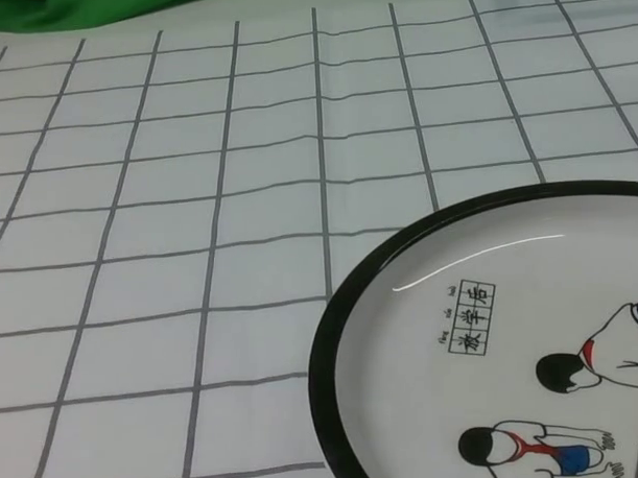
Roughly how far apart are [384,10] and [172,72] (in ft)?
0.448

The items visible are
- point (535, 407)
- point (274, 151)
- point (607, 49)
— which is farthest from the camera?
point (607, 49)

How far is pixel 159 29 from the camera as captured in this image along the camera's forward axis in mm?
588

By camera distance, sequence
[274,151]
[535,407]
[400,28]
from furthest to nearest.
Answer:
1. [400,28]
2. [274,151]
3. [535,407]

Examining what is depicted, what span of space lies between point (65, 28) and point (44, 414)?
0.344 m

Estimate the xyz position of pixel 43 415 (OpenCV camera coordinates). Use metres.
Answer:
(-0.094, 0.060, 0.329)

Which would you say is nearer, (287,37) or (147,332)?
(147,332)

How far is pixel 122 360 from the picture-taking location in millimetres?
347

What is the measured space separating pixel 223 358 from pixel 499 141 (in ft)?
0.577

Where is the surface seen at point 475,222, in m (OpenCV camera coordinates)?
(0.059, -0.006, 0.354)

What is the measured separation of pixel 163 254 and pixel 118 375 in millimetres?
70

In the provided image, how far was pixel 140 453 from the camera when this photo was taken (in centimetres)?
30.9

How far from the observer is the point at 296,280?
0.371 meters

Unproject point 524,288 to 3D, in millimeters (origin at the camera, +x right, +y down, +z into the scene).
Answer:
(74, 18, 339)

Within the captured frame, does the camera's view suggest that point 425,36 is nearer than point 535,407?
No

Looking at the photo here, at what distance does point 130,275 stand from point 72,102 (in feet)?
0.553

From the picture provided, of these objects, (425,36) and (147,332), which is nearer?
(147,332)

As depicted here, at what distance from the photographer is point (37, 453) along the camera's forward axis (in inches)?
12.40

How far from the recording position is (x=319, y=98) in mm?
491

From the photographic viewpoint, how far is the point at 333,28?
56.1 cm

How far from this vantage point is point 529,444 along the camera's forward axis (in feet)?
0.938

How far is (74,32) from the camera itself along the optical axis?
600 millimetres

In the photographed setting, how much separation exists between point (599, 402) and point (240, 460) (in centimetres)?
11.4
